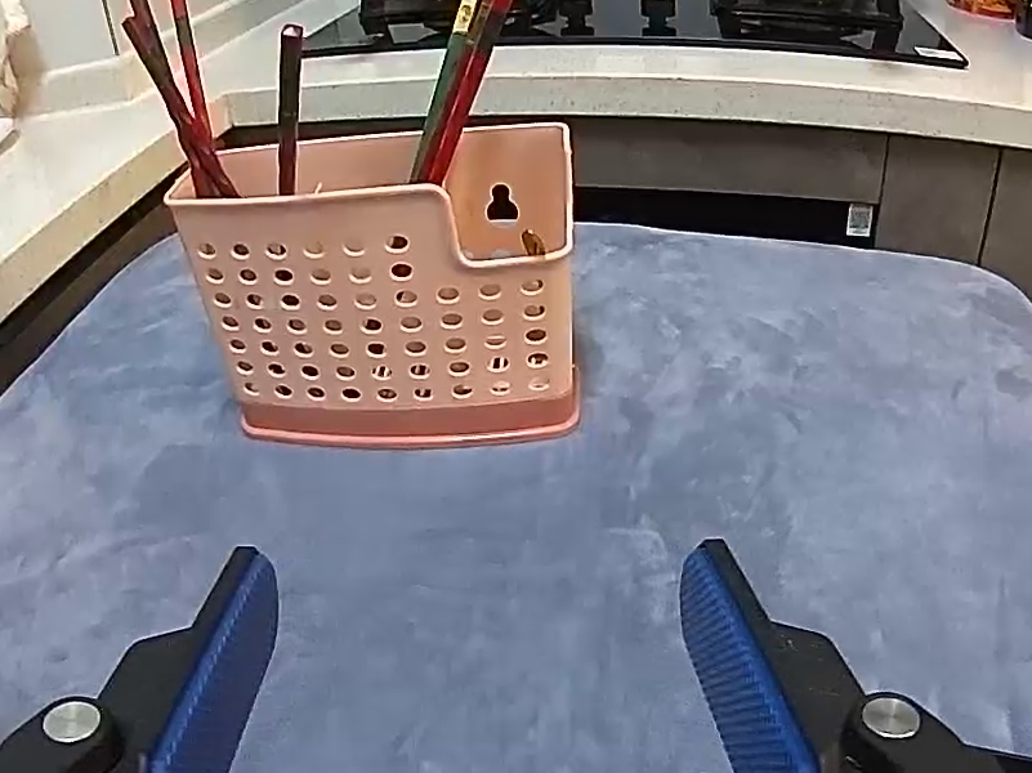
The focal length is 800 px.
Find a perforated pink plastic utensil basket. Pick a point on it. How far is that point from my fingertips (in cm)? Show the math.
Where the fingertips would meet: at (486, 584), depth ~ 12.9 cm
Perforated pink plastic utensil basket: at (378, 308), depth ~ 36.2 cm
Ahead = object depth - fingertip depth = 36.2 - 12.9 = 23.3 cm
Right of the fingertips ~ -4.7 cm
Down from the fingertips ~ -6.2 cm
Straight-line distance = sqrt(ahead**2 + right**2 + down**2) = sqrt(23.3**2 + (-4.7)**2 + (-6.2)**2) = 24.6 cm
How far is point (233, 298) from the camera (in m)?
0.373
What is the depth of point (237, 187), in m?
0.393
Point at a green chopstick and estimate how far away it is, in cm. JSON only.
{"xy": [456, 65], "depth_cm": 32.3}
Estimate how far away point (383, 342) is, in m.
0.374
